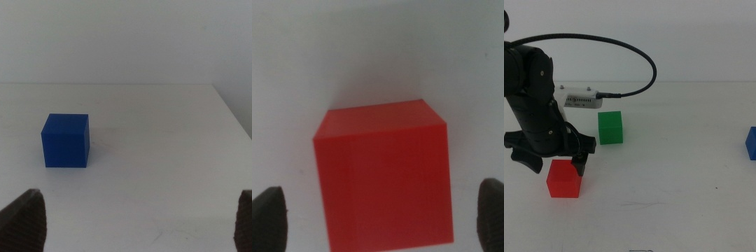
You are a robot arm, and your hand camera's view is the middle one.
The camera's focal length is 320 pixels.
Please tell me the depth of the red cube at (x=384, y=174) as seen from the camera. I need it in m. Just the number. 0.122
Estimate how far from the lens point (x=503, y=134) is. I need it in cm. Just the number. 16.7
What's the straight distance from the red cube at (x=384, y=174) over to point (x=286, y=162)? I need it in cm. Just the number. 6.9
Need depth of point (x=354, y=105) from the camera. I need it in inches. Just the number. 6.3
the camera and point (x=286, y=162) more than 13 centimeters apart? Yes.
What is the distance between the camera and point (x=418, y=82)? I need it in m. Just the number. 0.158
